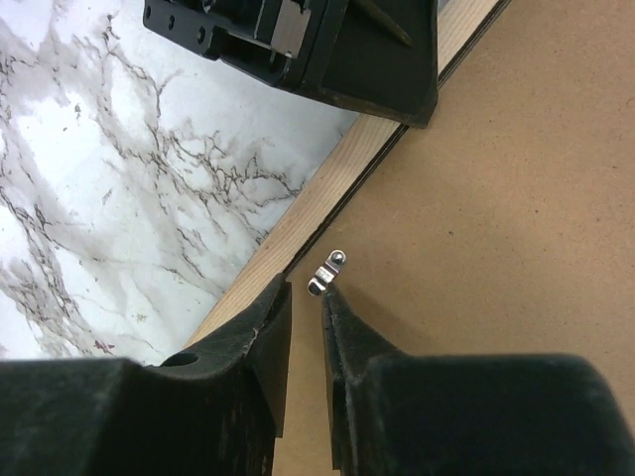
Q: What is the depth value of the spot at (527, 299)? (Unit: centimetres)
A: Approximately 15.2 cm.
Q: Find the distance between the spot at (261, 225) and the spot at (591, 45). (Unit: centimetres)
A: Approximately 15.3 cm.
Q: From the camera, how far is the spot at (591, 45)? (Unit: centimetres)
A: Approximately 14.0 cm.
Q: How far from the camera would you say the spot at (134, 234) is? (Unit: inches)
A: Approximately 8.5 in.
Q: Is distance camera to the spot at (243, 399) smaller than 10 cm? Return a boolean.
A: True
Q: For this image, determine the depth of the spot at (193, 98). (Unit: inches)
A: Approximately 7.9 in.
